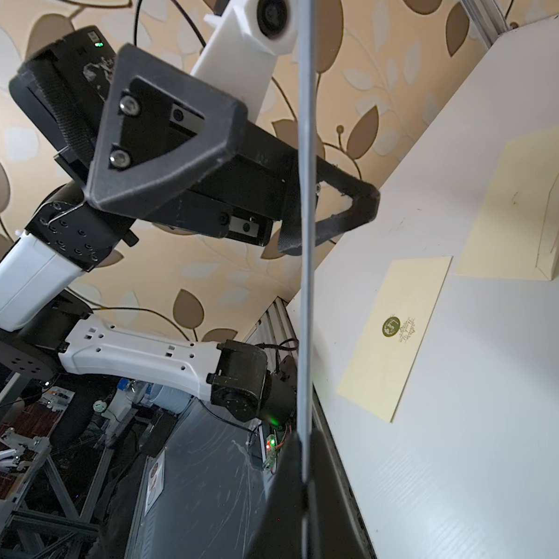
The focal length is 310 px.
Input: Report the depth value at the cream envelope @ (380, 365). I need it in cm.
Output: about 42.3 centimetres
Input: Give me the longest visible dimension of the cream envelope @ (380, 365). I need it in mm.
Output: about 216 millimetres
